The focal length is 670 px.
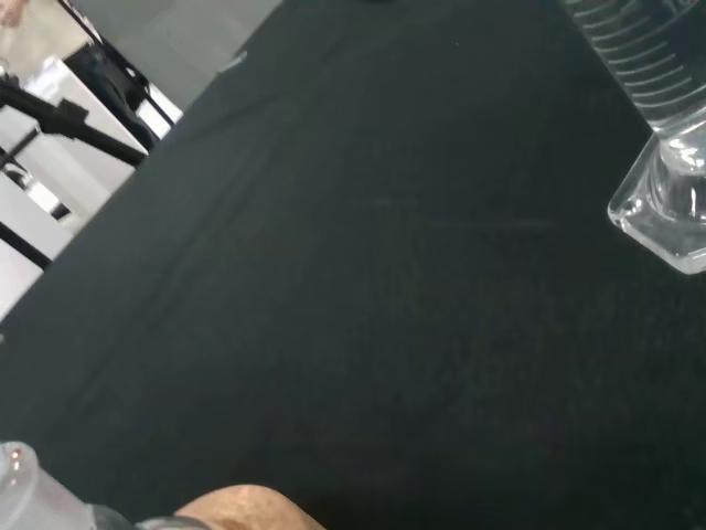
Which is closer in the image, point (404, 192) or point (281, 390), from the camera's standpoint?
point (281, 390)

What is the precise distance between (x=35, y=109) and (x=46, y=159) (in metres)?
2.116

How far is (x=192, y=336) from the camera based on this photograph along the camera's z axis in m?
0.329

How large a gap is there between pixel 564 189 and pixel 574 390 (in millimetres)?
89

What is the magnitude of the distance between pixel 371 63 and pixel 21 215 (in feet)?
7.453

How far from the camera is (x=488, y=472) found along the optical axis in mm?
176

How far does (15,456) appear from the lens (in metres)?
0.130

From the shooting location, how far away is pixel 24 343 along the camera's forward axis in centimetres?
46.3

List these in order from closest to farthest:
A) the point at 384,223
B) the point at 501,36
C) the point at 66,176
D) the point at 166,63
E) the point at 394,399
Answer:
the point at 394,399 → the point at 384,223 → the point at 501,36 → the point at 166,63 → the point at 66,176

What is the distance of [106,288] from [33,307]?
0.101 m

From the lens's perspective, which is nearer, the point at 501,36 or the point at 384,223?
the point at 384,223

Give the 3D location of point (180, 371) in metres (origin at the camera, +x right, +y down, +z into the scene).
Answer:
(-0.081, 0.049, 0.311)

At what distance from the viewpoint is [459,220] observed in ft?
0.874

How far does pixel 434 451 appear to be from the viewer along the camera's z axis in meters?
0.192

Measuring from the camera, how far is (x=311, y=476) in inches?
8.38

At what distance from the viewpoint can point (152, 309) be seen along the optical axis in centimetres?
38.1

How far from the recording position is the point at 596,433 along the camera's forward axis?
16.6cm

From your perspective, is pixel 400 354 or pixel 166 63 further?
pixel 166 63

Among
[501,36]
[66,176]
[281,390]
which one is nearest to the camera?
[281,390]

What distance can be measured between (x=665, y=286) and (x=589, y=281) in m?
0.023

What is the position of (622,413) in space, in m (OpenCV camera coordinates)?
(0.065, 0.036, 0.166)

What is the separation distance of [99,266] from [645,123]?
0.387 metres

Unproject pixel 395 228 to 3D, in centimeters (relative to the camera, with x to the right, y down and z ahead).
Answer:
(1.7, -1.6, 29.1)
